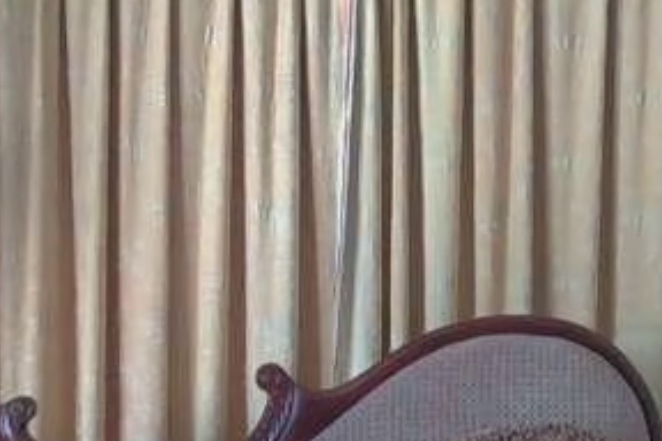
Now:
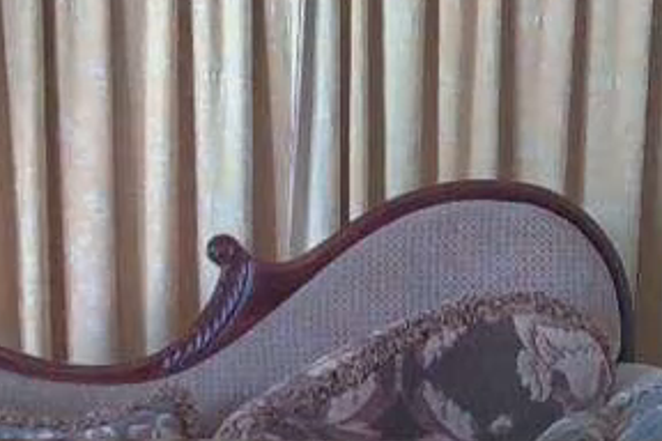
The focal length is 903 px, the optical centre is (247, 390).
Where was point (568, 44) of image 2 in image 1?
[597, 186]
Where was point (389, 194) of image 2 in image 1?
[428, 326]
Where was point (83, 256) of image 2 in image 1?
[139, 377]
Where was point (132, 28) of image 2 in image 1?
[189, 171]
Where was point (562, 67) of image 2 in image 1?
[591, 207]
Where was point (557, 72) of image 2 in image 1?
[586, 211]
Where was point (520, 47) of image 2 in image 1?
[551, 188]
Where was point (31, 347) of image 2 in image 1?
out of view
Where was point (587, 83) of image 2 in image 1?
[615, 221]
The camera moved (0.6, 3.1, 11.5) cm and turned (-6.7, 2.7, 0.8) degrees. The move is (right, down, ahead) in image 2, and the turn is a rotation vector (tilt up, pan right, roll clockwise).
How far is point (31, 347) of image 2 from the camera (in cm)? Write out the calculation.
Same point in image 1: out of view, so can't triangulate
Depth by eye ~ 237.9 cm
